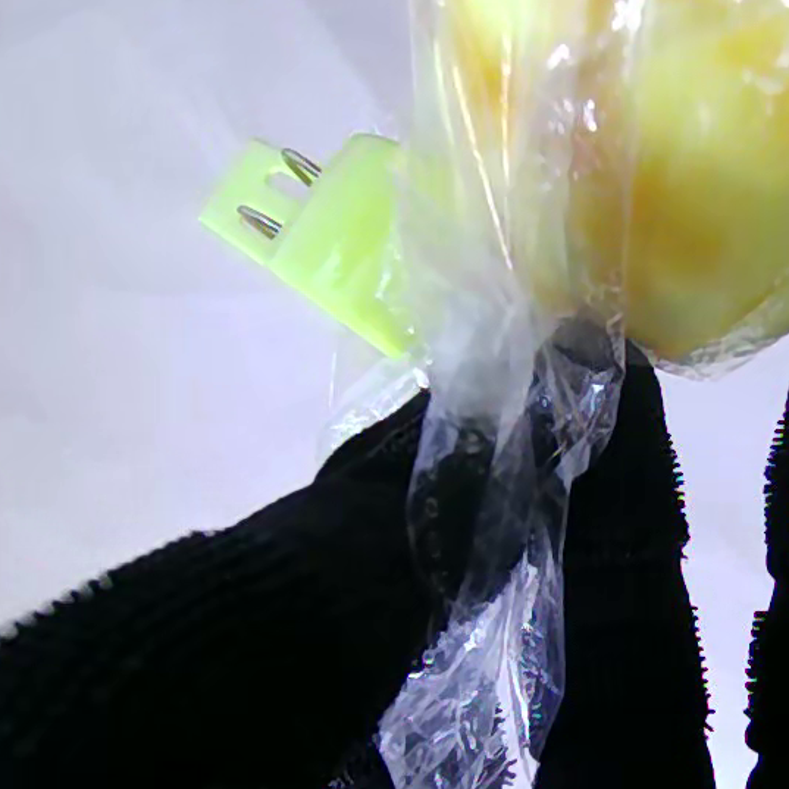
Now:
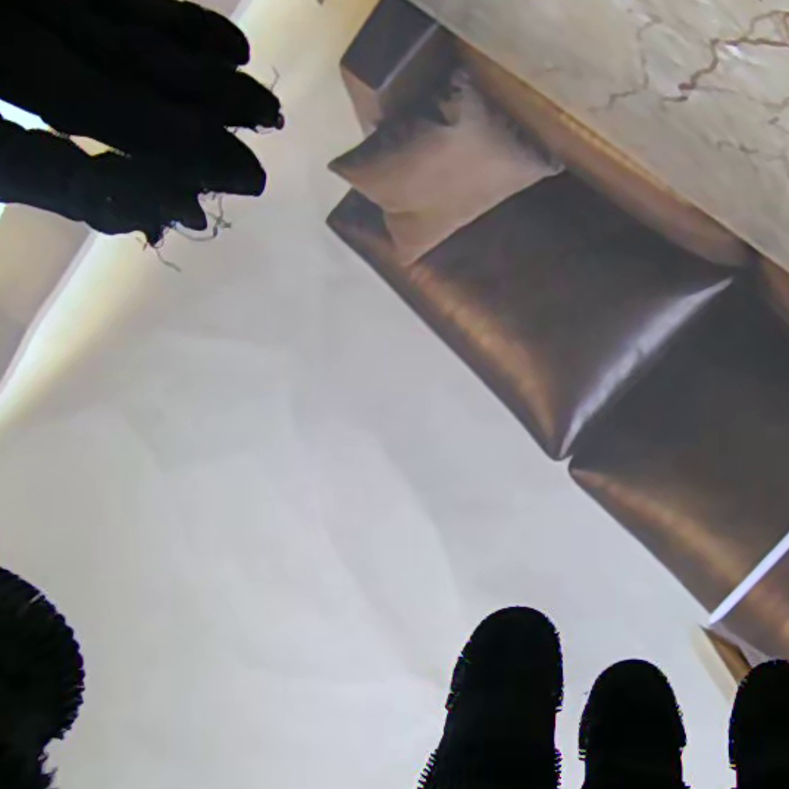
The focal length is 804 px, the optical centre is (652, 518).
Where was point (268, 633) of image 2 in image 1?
[143, 248]
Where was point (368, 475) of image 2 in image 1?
[274, 35]
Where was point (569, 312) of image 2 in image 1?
out of view
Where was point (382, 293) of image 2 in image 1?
out of view
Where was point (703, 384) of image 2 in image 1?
out of view
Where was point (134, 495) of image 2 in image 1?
out of view
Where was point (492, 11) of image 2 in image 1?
out of view
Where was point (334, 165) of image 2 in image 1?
out of view
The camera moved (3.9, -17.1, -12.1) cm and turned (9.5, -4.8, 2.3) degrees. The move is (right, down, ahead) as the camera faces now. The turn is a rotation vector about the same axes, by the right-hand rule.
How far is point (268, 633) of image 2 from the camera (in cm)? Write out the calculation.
Match in image 1: (143, 248)
Lens distortion: small
With the camera's turn undone = (143, 248) rotated by (-9.5, 4.8, -2.3) degrees = (242, 416)
Shift in y = 416 - 633 = -217 px
Pixels from centre = 416 - 518 = -102 px
Depth = (focal length × move down - pixels from centre × move ahead) / shift = (804 × (-17.1) - (-102) × (-12.1)) / (-217) = (-13748.4 - 1234.2) / (-217) = -14982.6 / (-217) = 69.0 cm
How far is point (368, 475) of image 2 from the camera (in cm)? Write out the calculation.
Match in image 1: (274, 35)
Lens distortion: small
With the camera's turn undone = (274, 35) rotated by (-9.5, 4.8, -2.3) degrees = (364, 226)
Shift in y = 226 - 475 = -249 px
Pixels from centre = 226 - 518 = -292 px
Depth = (focal length × move down - pixels from centre × move ahead) / shift = (804 × (-17.1) - (-292) × (-12.1)) / (-249) = (-13748.4 - 3533.2) / (-249) = -17281.6 / (-249) = 69.4 cm
